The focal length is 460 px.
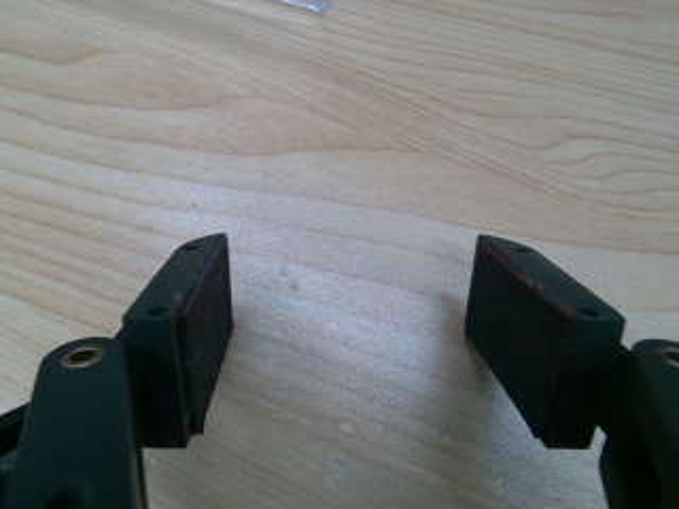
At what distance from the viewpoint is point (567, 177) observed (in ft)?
0.440

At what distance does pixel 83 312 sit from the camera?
10.6 centimetres

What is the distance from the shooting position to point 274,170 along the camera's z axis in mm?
129

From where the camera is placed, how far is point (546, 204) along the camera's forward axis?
129 millimetres

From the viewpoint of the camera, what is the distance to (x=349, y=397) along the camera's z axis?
0.329ft

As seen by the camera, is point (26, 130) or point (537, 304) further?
point (26, 130)

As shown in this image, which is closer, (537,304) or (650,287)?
(537,304)

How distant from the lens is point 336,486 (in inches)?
3.62

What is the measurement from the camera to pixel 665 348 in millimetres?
68

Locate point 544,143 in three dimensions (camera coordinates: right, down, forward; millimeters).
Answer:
(61, -33, 140)

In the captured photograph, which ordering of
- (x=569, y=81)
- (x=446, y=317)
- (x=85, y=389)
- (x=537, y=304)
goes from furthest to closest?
(x=569, y=81) > (x=446, y=317) > (x=537, y=304) > (x=85, y=389)

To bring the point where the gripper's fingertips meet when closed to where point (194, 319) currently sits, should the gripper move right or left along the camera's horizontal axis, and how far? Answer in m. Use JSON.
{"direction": "left", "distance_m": 0.025}

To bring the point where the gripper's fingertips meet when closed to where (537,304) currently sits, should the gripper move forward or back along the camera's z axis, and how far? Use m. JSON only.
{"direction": "back", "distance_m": 0.037}

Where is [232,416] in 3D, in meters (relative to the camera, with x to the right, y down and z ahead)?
(-0.023, 0.035, 0.097)

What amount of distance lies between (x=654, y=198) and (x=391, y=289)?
0.081 meters

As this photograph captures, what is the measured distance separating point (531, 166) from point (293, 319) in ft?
0.269

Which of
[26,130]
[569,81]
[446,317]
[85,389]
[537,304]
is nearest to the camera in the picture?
[85,389]

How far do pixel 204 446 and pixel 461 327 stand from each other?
0.063m

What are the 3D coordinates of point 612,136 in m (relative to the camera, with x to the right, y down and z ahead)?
(0.082, -0.036, 0.143)

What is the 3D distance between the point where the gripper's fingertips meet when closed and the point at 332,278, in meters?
0.005

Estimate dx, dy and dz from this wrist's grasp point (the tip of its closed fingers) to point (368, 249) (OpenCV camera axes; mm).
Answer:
(5, -8, 6)

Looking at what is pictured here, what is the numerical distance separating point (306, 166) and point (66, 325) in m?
0.074

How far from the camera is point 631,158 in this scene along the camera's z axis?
139 millimetres

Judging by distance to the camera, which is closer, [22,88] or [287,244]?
[287,244]

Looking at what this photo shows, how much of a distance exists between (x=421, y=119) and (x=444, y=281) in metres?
0.055

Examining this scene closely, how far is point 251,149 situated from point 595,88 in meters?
0.112

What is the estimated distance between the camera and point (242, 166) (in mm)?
130
